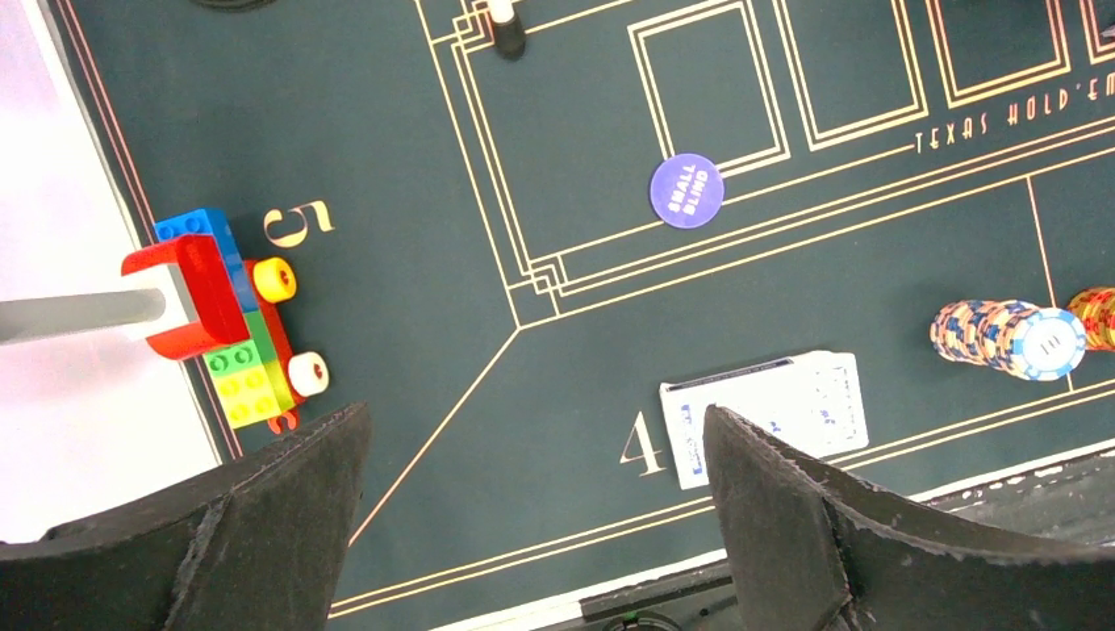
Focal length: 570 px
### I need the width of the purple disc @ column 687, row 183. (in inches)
Close to 1.9 in.

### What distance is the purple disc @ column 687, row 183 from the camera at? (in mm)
Its depth is about 361 mm.

